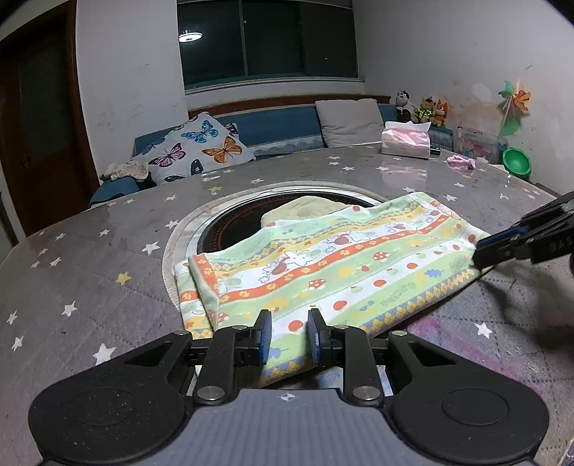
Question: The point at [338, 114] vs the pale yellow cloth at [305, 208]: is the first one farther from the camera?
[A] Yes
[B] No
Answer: [A] Yes

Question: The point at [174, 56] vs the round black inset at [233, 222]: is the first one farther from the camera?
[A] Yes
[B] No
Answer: [A] Yes

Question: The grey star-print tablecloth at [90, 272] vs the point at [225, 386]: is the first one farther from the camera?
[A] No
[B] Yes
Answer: [B] Yes

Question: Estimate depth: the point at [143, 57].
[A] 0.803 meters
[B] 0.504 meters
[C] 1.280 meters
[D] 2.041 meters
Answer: [C] 1.280 meters

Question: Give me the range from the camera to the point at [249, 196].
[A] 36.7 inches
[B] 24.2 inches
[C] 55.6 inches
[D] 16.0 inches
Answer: [D] 16.0 inches

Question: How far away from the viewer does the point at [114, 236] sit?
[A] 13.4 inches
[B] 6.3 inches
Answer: [A] 13.4 inches

